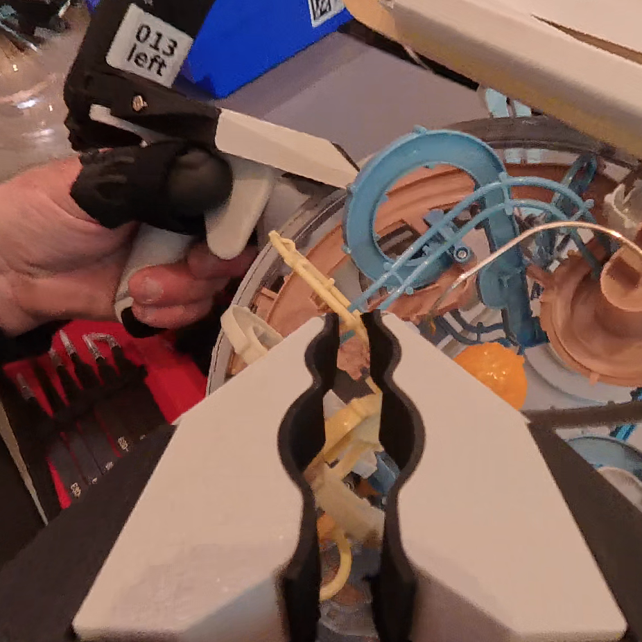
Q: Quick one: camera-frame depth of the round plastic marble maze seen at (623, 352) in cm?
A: 16.2 cm.
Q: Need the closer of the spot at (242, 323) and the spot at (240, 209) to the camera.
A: The spot at (242, 323).
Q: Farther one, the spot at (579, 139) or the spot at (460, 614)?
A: The spot at (579, 139).
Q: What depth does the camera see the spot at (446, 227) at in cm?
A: 18.1 cm.
